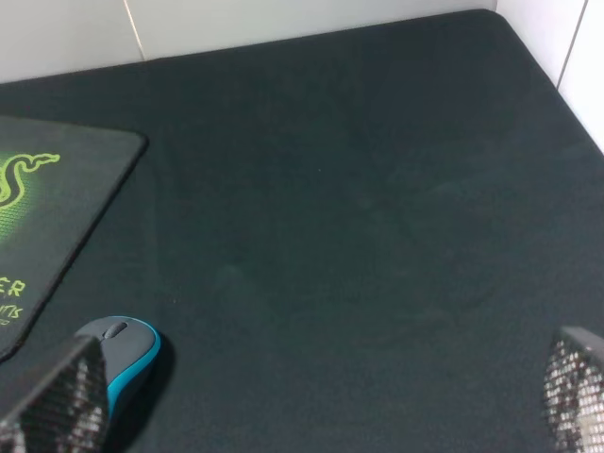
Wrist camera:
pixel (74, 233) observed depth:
48.0cm
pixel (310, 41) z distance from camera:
64.2cm
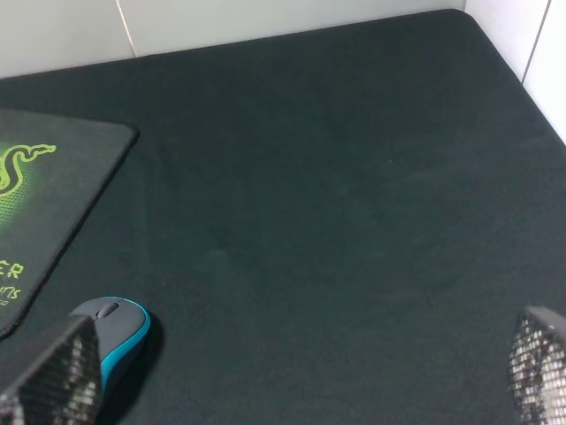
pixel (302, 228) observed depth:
45.3cm
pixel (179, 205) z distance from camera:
48.2cm
